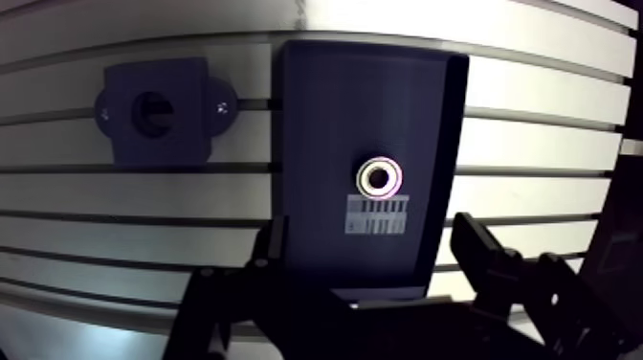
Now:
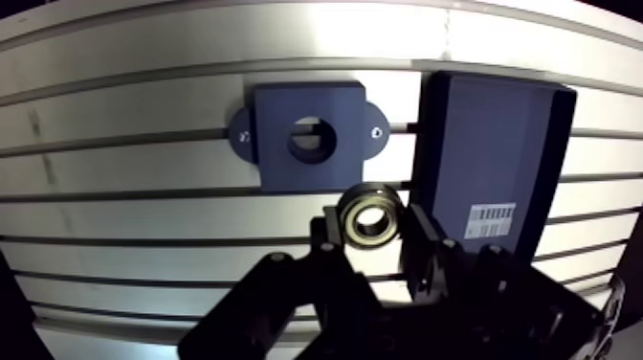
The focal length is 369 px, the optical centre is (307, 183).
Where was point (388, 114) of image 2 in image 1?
[237, 90]
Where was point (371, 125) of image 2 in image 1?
[217, 101]
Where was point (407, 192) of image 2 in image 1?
[268, 176]
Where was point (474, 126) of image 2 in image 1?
[338, 102]
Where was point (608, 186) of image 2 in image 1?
[548, 184]
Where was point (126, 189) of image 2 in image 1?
[26, 164]
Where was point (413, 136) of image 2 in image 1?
[268, 113]
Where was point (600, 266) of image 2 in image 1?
hidden
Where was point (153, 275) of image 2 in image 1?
[53, 248]
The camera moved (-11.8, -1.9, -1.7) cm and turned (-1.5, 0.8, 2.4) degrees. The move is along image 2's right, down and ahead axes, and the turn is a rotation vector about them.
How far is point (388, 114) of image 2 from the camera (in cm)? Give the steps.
Same point in image 1: (237, 90)
Lens distortion: small
Corrected for the turn = (237, 90) rotated by (1.5, -0.8, -2.4) degrees = (227, 83)
Parallax in x = 227 - 388 = -161 px
Pixels from centre = 227 - 307 = -80 px
Depth = (focal length * move right - pixels from centre * move ahead) / parallax = (369 * (-11.8) - (-80) * (-1.7)) / (-161) = (-4354.2 - 136) / (-161) = -4490.2 / (-161) = 27.9 cm
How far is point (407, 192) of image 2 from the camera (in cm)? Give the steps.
Same point in image 1: (268, 176)
Lens distortion: small
Corrected for the turn = (268, 176) rotated by (1.5, -0.8, -2.4) degrees = (262, 168)
Parallax in x = 262 - 407 = -145 px
Pixels from centre = 262 - 307 = -45 px
Depth = (focal length * move right - pixels from centre * move ahead) / parallax = (369 * (-11.8) - (-45) * (-1.7)) / (-145) = (-4354.2 - 76.5) / (-145) = -4430.7 / (-145) = 30.6 cm
